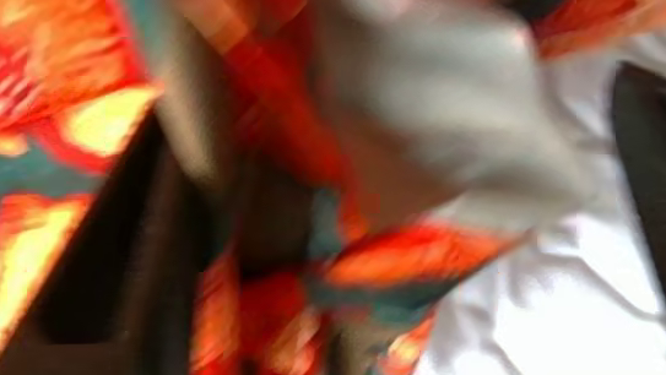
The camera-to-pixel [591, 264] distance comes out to 15.1in.
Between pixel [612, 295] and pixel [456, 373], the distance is 3.5in.
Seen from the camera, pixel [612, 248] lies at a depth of 15.3in.
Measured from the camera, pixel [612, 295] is 14.9in away.
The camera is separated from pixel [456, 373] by 13.9in.
